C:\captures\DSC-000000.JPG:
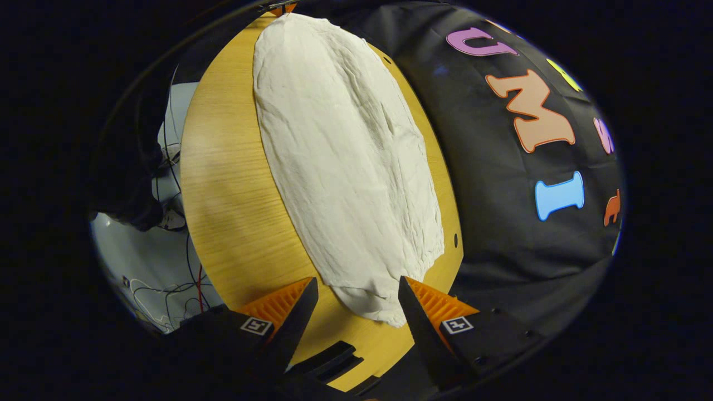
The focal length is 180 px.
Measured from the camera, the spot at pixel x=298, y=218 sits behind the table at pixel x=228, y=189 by 4.2 centimeters.
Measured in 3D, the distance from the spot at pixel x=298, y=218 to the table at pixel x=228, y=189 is 6.6 centimeters.
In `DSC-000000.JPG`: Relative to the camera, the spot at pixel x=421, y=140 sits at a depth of 41.1 centimeters.
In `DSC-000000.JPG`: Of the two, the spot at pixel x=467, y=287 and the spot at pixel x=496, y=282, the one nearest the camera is the spot at pixel x=496, y=282.
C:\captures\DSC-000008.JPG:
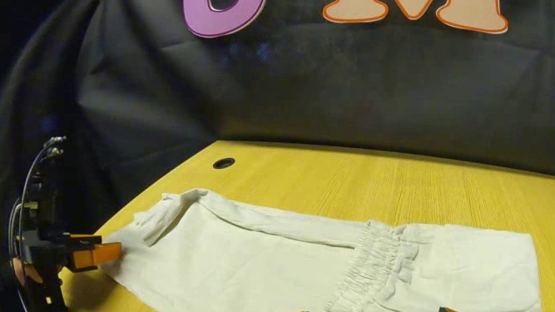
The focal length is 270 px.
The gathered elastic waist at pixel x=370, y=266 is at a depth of 23.8 centimeters.
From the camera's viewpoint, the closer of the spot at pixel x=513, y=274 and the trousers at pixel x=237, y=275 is the spot at pixel x=513, y=274.
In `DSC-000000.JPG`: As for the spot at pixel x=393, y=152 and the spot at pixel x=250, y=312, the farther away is the spot at pixel x=393, y=152.
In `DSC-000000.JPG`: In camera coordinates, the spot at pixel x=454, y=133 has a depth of 61.9 centimeters.
